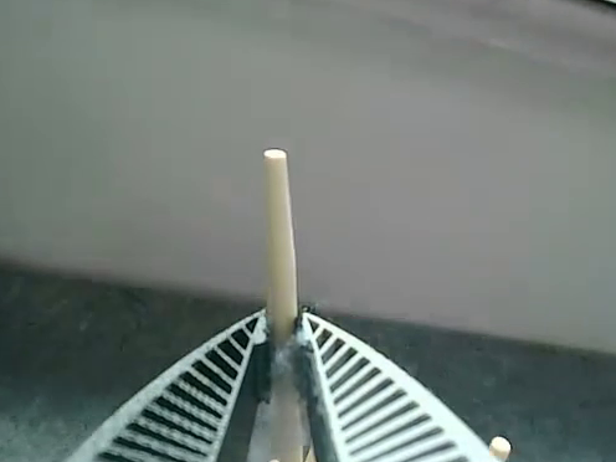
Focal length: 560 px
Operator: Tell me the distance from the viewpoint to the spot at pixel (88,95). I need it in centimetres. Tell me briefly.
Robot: Approximately 30.1 cm.
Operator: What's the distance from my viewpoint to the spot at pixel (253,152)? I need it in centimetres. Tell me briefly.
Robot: Roughly 32.5 cm from the viewpoint.
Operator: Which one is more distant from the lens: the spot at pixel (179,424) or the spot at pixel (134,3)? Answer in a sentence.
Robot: The spot at pixel (134,3), it's more distant.
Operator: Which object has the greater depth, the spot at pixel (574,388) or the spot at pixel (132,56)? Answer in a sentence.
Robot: My answer is the spot at pixel (574,388).
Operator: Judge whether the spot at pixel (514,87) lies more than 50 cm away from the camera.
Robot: No
